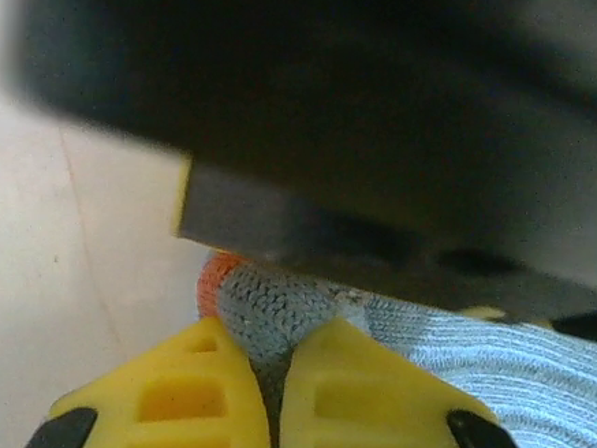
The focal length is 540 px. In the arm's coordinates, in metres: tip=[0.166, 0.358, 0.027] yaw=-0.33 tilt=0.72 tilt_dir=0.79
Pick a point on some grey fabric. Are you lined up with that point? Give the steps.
Grey fabric: pixel (592, 409)
Going straight down, the gripper lands at: (246, 328)
Gap right in the image ≈ 0.082 m
Gap up in the image ≈ -0.021 m
Image right, in the arm's axes = (cos(yaw), sin(yaw)) = (cos(-0.33), sin(-0.33)) = (0.946, -0.324)
Image up, in the arm's axes = (-sin(yaw), cos(yaw)) = (0.324, 0.946)
Move = gap right × image right + gap up × image up = 0.082 × (0.946, -0.324) + (-0.021) × (0.324, 0.946) = (0.071, -0.046) m
New position = tip + move = (0.166, 0.358) + (0.071, -0.046) = (0.237, 0.312) m
Distance to move = √(0.071² + (-0.046)²) = 0.085 m
Lined up (within 0.02 m)? 0.085 ≥ 0.02, so no
